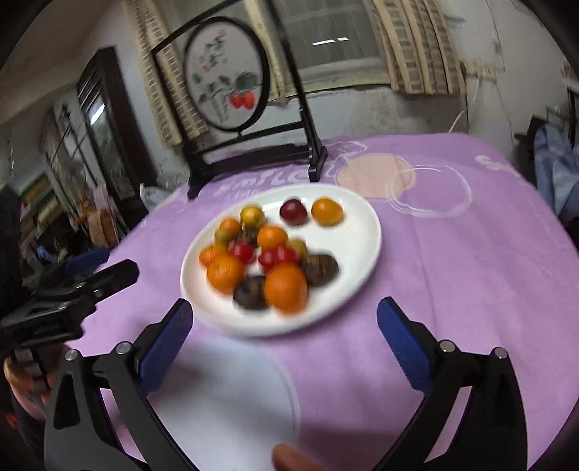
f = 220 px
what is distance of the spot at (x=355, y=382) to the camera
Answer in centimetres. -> 14.4
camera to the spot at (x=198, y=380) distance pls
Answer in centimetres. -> 17.6
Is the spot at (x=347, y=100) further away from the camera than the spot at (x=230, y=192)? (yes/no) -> Yes
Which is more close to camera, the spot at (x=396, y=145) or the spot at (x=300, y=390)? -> spot at (x=300, y=390)
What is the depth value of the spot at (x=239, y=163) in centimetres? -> 53.5
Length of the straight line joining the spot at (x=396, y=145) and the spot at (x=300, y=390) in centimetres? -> 48.9
